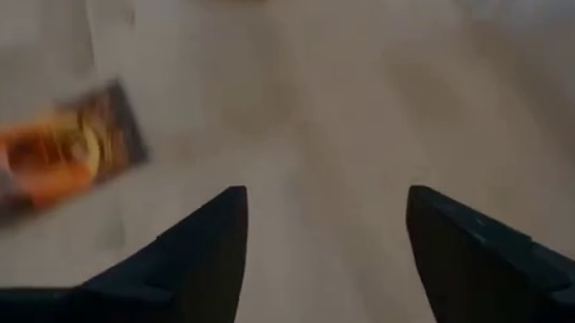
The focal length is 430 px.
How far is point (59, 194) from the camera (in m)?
0.295
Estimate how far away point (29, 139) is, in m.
0.307
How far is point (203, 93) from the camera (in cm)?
33.7
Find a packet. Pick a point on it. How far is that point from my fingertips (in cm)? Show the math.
Where the fingertips would meet: at (327, 203), depth ≈ 10.9 cm
Packet: at (42, 156), depth ≈ 30.3 cm
Forward = object depth - fingertip depth = 30.3 - 10.9 = 19.4 cm
Right of the fingertips ≈ -18.5 cm
Down from the fingertips ≈ -0.1 cm
Distance = √(forward² + right² + down²) = √(19.4² + (-18.5)² + (-0.1)²) = 26.8 cm
